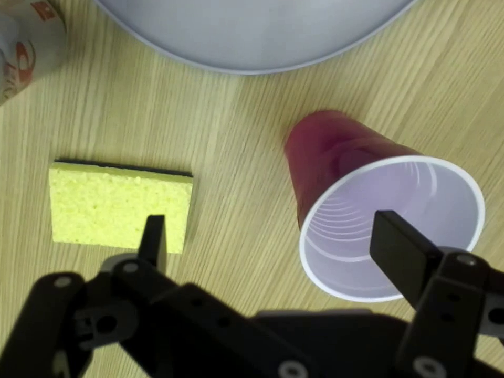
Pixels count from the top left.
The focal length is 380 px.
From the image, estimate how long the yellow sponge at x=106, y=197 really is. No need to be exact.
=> 0.11m.
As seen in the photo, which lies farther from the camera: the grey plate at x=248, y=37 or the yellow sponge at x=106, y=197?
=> The yellow sponge.
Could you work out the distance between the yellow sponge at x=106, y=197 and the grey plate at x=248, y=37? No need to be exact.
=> 0.16m.
